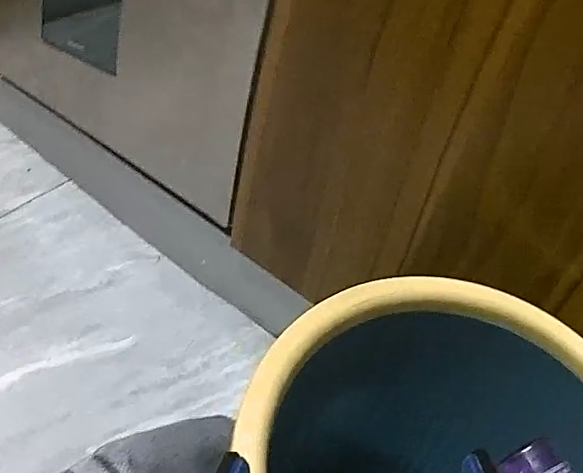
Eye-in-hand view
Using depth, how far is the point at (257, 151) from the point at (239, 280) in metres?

0.171

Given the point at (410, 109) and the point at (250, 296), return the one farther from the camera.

point at (250, 296)

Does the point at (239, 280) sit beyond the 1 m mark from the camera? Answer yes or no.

no

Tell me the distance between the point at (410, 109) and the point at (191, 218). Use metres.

0.307

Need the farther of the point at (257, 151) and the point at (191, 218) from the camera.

point at (191, 218)

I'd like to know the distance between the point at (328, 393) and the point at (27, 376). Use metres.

0.365

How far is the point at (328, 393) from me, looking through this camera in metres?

0.301

